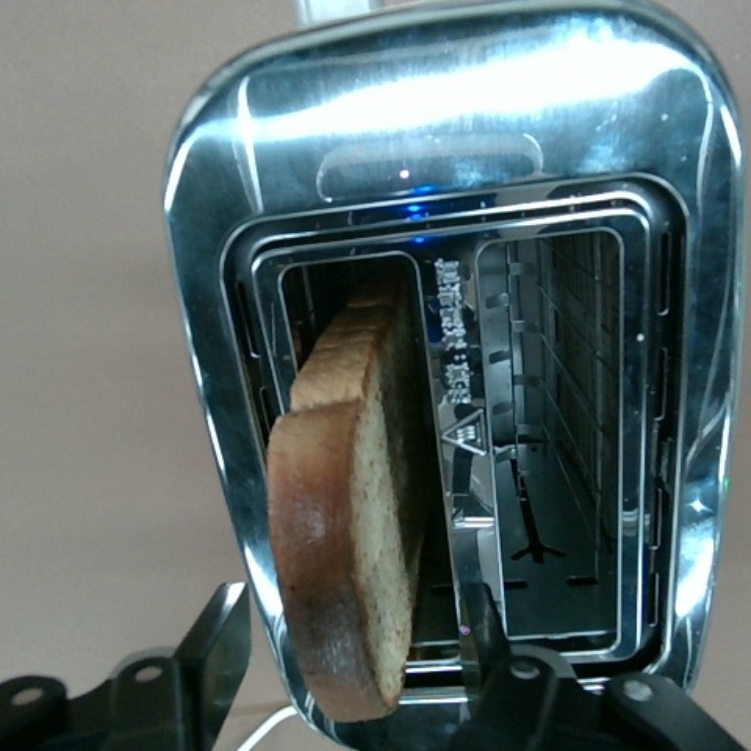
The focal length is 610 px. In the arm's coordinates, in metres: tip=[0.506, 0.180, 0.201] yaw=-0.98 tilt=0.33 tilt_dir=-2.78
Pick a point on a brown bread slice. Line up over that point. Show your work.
Brown bread slice: pixel (349, 452)
Where the gripper would land: (353, 611)
Gap right in the image: about 0.002 m
Gap up in the image: about 0.049 m
Image right, in the arm's axes = (cos(yaw), sin(yaw)) = (cos(-0.98), sin(-0.98)) = (0.557, -0.830)
Image up, in the arm's axes = (-sin(yaw), cos(yaw)) = (0.830, 0.557)
Move = gap right * image right + gap up * image up = 0.002 * (0.557, -0.830) + 0.049 * (0.830, 0.557) = (0.042, 0.026) m
Goal = tip + move = (0.506, 0.180) + (0.042, 0.026) = (0.548, 0.206) m
Length of the move = sqrt(0.042^2 + 0.026^2) = 0.049 m
Lined up to begin with (within 0.02 m)? 0.049 >= 0.02, so no
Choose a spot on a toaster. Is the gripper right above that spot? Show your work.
Toaster: pixel (531, 157)
Where the gripper would land: (353, 611)
Gap right in the image: about 0.044 m
Gap up in the image: about 0.114 m
Image right, in the arm's axes = (cos(yaw), sin(yaw)) = (cos(-0.98), sin(-0.98)) = (0.557, -0.830)
Image up, in the arm's axes = (-sin(yaw), cos(yaw)) = (0.830, 0.557)
Move = gap right * image right + gap up * image up = 0.044 * (0.557, -0.830) + 0.114 * (0.830, 0.557) = (0.119, 0.027) m
Goal = tip + move = (0.506, 0.180) + (0.119, 0.027) = (0.625, 0.207) m
Length of the move = sqrt(0.119^2 + 0.027^2) = 0.122 m
Lined up (within 0.02 m)? 0.122 >= 0.02, so no
